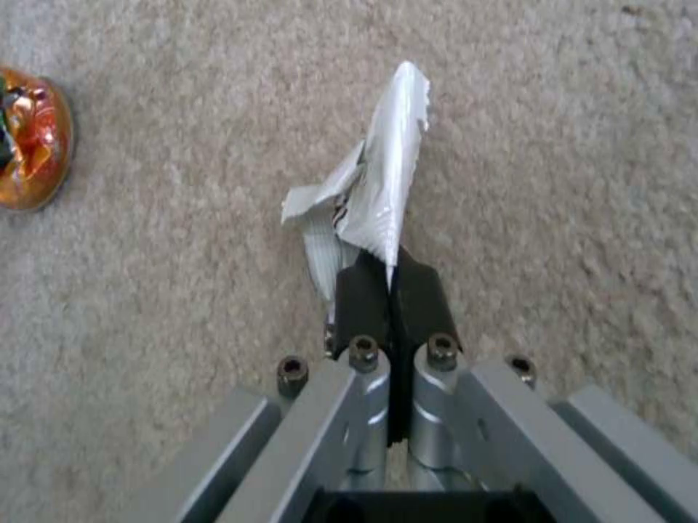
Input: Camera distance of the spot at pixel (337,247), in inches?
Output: It's roughly 5.7 inches from the lens.
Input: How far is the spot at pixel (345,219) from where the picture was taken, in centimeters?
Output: 14.1 centimeters, roughly.
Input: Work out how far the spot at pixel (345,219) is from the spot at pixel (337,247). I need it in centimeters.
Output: About 1.0 centimeters apart.
